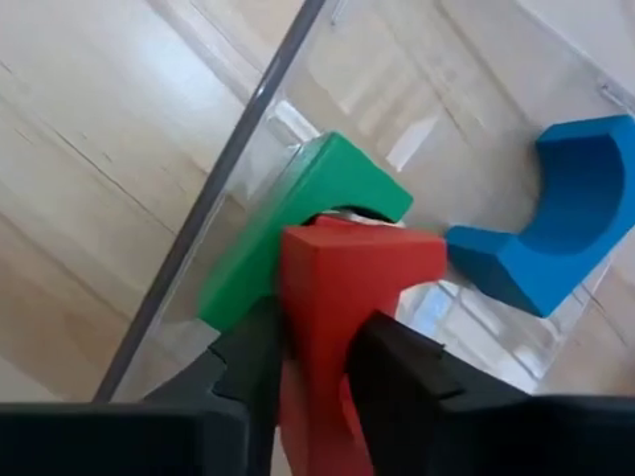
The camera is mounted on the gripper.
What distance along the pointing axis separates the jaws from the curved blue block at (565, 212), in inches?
It's 1.9 in.
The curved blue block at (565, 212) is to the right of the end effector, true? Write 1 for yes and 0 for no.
1
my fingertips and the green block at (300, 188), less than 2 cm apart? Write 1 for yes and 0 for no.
0
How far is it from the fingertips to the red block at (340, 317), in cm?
About 2.3 cm straight-line.
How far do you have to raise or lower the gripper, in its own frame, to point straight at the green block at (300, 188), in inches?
Move 1.1 in up.
